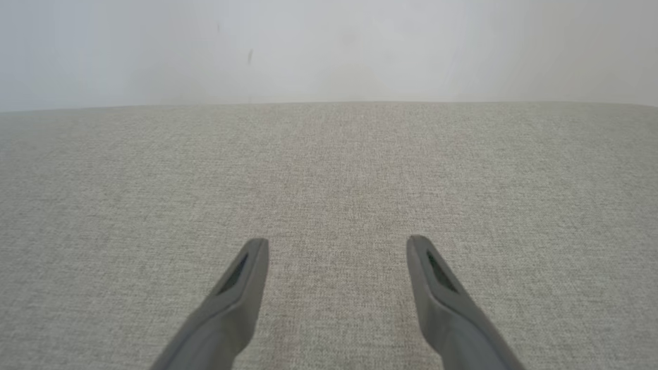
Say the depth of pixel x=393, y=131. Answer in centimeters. approximately 27.1 cm
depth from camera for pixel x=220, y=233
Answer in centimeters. approximately 18.3 cm
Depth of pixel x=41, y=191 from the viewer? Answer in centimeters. approximately 22.2 cm
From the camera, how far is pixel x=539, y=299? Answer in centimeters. approximately 14.4 cm
